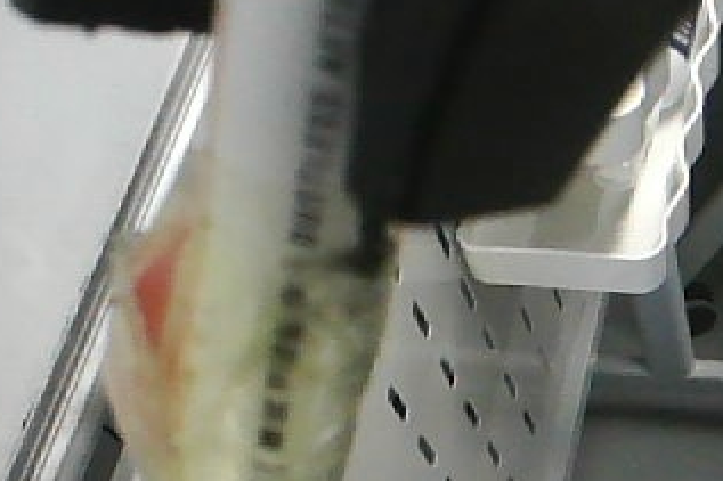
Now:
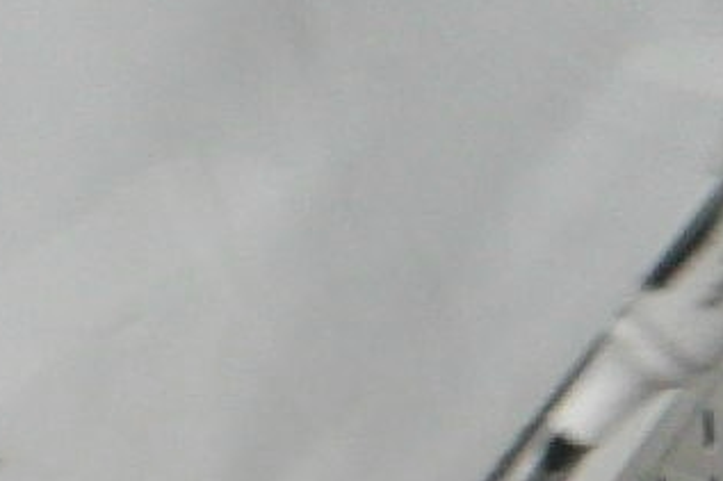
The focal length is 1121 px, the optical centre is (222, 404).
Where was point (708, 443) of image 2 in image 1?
hidden
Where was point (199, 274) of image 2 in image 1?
out of view
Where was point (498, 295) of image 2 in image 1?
out of view
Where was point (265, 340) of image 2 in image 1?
out of view
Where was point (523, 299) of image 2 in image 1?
[1, 114]
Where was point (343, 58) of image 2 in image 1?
out of view
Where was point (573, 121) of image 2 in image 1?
out of view
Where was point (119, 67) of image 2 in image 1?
out of view
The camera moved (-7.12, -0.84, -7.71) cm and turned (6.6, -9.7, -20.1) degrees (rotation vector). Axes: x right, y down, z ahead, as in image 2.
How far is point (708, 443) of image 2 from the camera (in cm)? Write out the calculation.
In image 1: hidden, so can't triangulate
Depth by eye ≈ 46.5 cm
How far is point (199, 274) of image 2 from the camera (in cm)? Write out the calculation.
In image 1: out of view, so can't triangulate
Depth by eye ≈ 22.2 cm
